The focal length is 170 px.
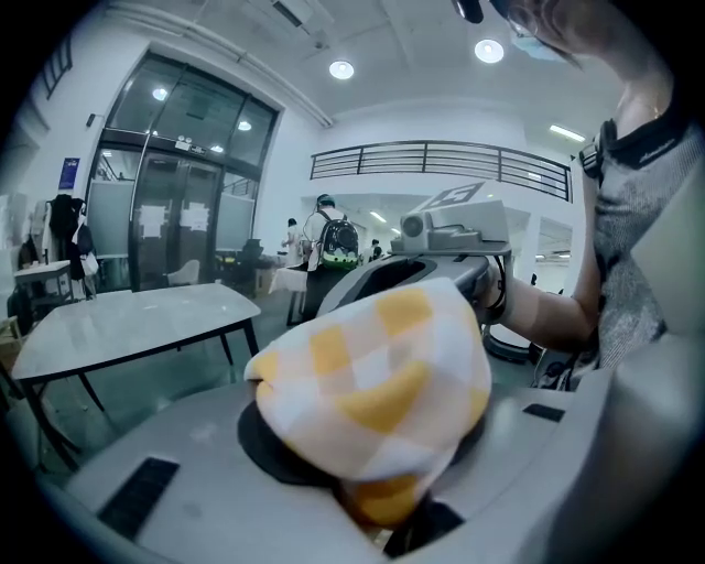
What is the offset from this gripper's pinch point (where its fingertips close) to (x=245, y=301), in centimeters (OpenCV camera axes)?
(-64.4, 6.1, 73.2)

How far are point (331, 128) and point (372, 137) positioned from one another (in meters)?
1.529

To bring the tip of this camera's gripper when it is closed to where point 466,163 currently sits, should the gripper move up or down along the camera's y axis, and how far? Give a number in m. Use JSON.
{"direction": "up", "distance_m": 2.352}

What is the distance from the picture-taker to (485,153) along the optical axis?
228.1 cm

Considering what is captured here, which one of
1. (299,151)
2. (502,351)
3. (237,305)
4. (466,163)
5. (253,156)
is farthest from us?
(299,151)

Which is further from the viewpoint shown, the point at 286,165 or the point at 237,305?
the point at 286,165

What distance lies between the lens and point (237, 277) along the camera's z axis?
251.3 centimetres

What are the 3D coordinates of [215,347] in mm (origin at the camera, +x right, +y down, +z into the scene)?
(-1458, 686, 1345)

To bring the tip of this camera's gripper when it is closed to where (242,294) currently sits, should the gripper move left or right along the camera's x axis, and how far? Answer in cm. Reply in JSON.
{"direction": "left", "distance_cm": 212.6}

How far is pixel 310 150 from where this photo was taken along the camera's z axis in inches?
152.70

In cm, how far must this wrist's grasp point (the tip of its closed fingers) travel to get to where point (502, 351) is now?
274.3

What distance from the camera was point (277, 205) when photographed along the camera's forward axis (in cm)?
365.0

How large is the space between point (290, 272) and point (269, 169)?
3144 millimetres

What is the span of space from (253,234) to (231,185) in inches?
47.98

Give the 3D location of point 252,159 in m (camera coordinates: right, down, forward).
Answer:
(-2.444, -2.877, 3.015)

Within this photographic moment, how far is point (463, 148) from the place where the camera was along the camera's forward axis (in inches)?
96.70

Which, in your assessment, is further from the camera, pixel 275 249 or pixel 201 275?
pixel 275 249

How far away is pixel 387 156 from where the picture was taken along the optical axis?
316.2 centimetres

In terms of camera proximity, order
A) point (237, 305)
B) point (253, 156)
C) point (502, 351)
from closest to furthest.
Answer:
point (237, 305), point (502, 351), point (253, 156)

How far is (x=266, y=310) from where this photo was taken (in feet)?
7.896

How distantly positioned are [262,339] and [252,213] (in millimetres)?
3242

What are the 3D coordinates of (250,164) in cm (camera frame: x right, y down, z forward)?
(-241.7, -266.1, 295.1)

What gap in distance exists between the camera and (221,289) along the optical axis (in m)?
0.929

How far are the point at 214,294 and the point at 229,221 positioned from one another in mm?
3254

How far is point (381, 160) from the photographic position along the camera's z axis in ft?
10.598

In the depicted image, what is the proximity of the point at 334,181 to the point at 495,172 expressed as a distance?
3.550 meters
